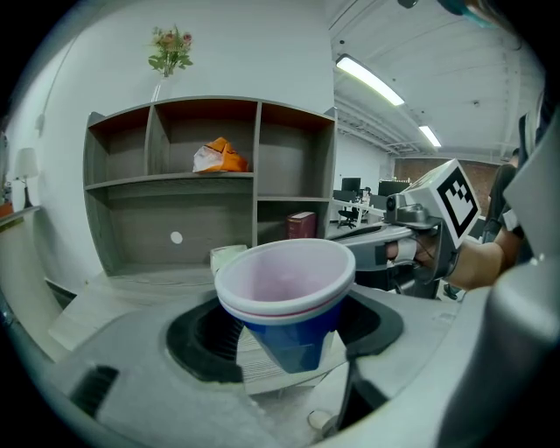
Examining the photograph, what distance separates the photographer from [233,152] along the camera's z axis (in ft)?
1.215

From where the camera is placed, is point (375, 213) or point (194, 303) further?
point (375, 213)

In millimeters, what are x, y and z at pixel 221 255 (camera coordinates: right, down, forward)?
(-215, 117, 434)

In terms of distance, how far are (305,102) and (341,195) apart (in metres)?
2.954

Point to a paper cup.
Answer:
(288, 297)

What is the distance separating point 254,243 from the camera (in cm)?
40.3

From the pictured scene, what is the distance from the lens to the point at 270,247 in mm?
115

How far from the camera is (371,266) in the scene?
10.5cm

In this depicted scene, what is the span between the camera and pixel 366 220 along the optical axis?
2765 mm

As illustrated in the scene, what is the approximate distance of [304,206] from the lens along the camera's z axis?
57.7 cm

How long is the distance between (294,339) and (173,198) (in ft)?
1.782

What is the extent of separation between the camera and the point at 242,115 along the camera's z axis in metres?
0.357

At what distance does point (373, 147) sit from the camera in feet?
11.241

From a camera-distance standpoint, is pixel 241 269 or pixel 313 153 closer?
pixel 241 269

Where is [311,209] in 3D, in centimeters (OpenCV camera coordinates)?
(11.7, -5.6, 53.9)

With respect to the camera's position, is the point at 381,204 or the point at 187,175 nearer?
the point at 187,175

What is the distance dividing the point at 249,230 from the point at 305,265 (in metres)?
0.438

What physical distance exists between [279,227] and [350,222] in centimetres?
320.6
